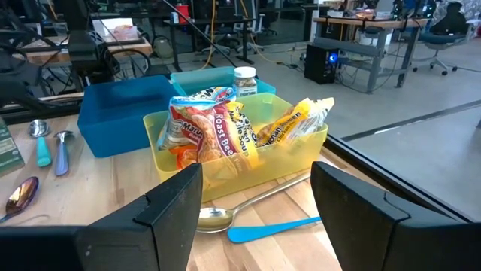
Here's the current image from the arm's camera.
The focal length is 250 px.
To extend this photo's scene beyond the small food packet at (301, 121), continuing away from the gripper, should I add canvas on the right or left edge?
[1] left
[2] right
2
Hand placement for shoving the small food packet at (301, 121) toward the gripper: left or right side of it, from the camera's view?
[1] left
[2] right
2
